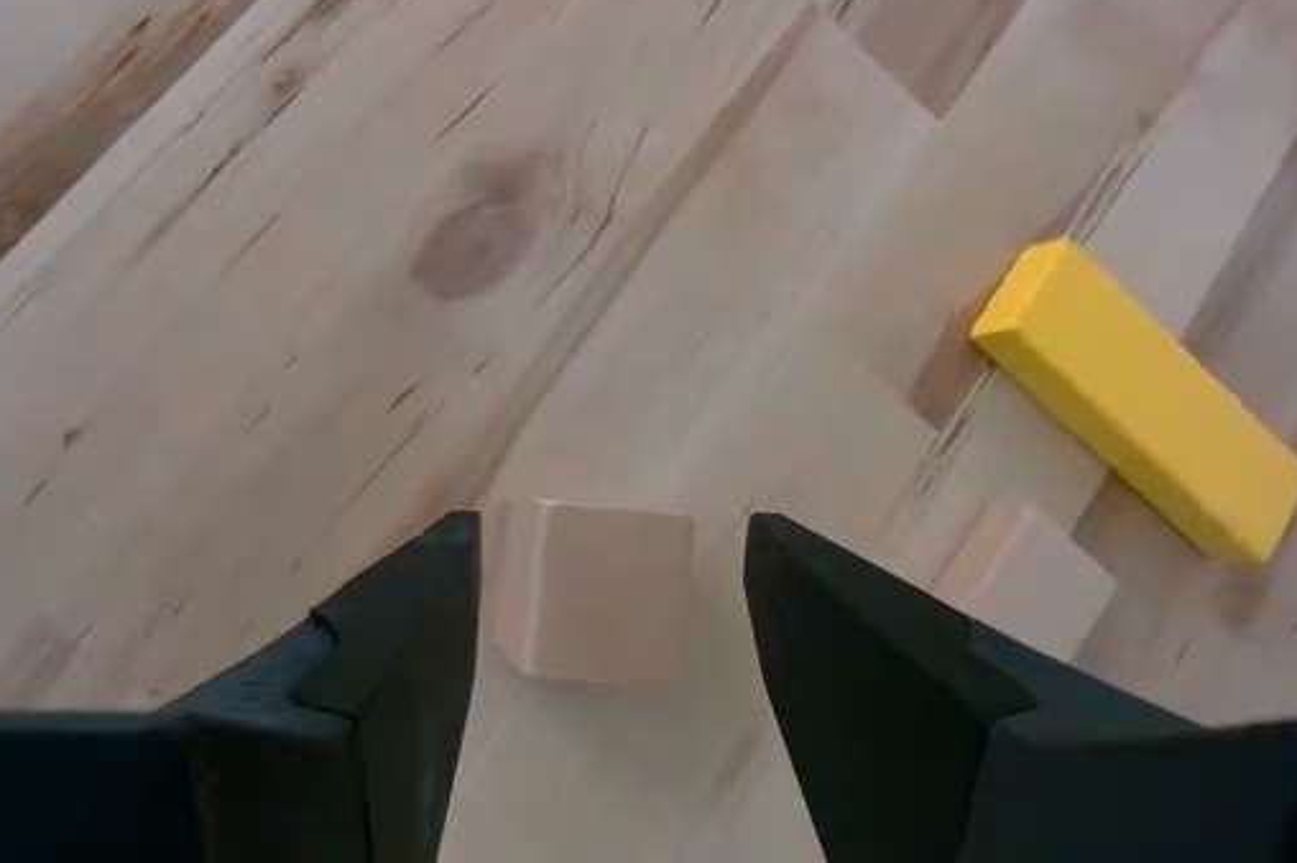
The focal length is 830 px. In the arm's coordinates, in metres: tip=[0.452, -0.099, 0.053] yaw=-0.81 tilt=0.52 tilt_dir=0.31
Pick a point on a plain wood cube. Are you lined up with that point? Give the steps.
Plain wood cube: at (596, 591)
Going straight down, the gripper lands at: (558, 544)
Gap right in the image ~ 0.007 m
Gap up in the image ~ -0.008 m
Image right, in the arm's axes = (cos(yaw), sin(yaw)) = (cos(-0.81), sin(-0.81)) = (0.689, -0.724)
Image up, in the arm's axes = (-sin(yaw), cos(yaw)) = (0.724, 0.689)
Move = gap right * image right + gap up * image up = 0.007 * (0.689, -0.724) + (-0.008) * (0.724, 0.689) = (-0.001, -0.011) m
Goal = tip + move = (0.452, -0.099) + (-0.001, -0.011) = (0.451, -0.110) m
Distance to move = sqrt((-0.001)**2 + (-0.011)**2) = 0.011 m
Lined up (within 0.02 m)? 0.011 < 0.02, so yes
